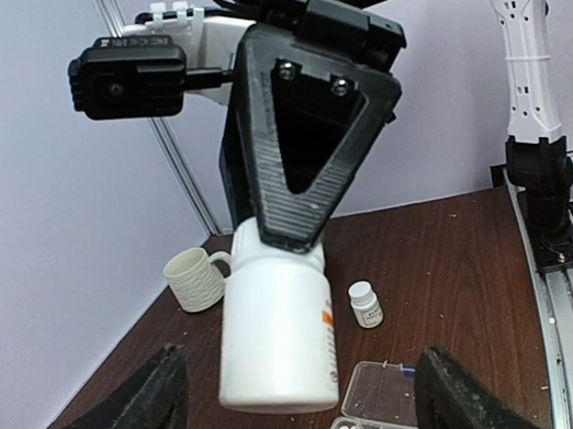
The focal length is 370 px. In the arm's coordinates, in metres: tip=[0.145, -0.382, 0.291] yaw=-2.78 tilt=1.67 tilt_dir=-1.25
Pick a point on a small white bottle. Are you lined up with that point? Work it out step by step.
Small white bottle: at (362, 297)
Spot straight below the gripper: (303, 368)
Gap right in the picture ~ -0.004 m
Gap up in the picture ~ 0.291 m
Picture right, in the arm's axes = (cos(yaw), sin(yaw)) = (cos(-2.78), sin(-2.78)) = (-0.935, -0.354)
Picture up, in the arm's axes = (-sin(yaw), cos(yaw)) = (0.354, -0.935)
Move = gap right * picture right + gap up * picture up = -0.004 * (-0.935, -0.354) + 0.291 * (0.354, -0.935) = (0.107, -0.271) m
Target = tip + move = (0.145, -0.382) + (0.107, -0.271) = (0.252, -0.653) m
Length of the move = sqrt(0.107**2 + (-0.271)**2) = 0.291 m
Lined up (within 0.02 m)? 0.291 >= 0.02, so no
